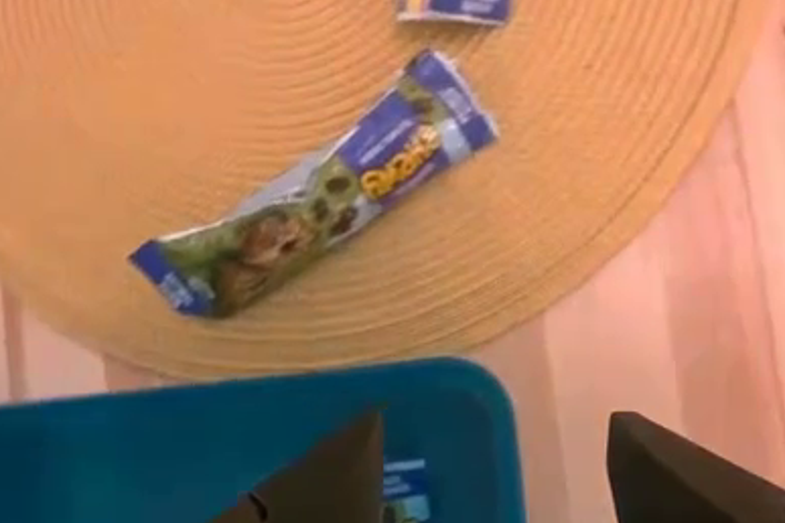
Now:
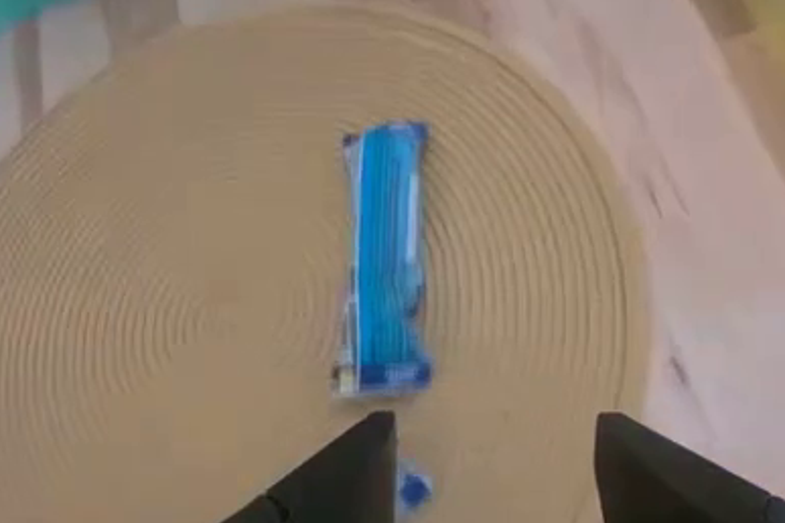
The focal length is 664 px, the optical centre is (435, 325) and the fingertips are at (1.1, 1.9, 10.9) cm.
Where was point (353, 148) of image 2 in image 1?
out of view
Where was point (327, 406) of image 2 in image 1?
[388, 30]
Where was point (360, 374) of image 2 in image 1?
out of view
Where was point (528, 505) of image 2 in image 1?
[598, 161]
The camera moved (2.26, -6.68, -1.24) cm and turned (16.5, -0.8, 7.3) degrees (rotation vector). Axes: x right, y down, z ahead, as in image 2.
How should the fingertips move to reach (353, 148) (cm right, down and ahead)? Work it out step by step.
Match in image 1: out of view, so can't triangulate
Depth ≈ 31.1 cm
Right of the camera = (x − centre x) × depth ÷ focal length = (353 − 435) × 31.1 ÷ 664 = -3.8 cm
Down from the camera = (y − centre y) × depth ÷ focal length = (148 − 325) × 31.1 ÷ 664 = -8.3 cm
From the fingertips = (right, down, depth) − fingertips = (-3.8, -8.3, 31.1) − (1.1, 1.9, 10.9) = (-4.9, -10.2, 20.2) cm
Between the fingers? no
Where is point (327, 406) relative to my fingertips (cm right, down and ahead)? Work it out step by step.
Match in image 1: (388, 30)
Lens distortion: small
Without the rotation = (388, 30) rotated by (-16.5, 0.8, -7.3) degrees = (378, 245)
Shift in y = 245 − 406 = -161 px
Pixels from centre = 245 − 325 = -80 px
Depth = (focal length × move down − pixels from centre × move ahead) ÷ shift = (664 × (-6.68) − (-80) × (-1.24)) ÷ (-161) = (-4435.52 − 99.2) ÷ (-161) = -4534.72 ÷ (-161) = 28.2 cm
Right of the camera = (x − centre x) × depth ÷ focal length = (327 − 435) × 28.2 ÷ 664 = -4.6 cm
Down from the camera = (y − centre y) × depth ÷ focal length = (406 − 325) × 28.2 ÷ 664 = 3.4 cm
From the fingertips = (right, down, depth) − fingertips = (-4.6, 3.4, 28.2) − (1.1, 1.9, 10.9) = (-5.7, 1.5, 17.3) cm
Between the fingers? no
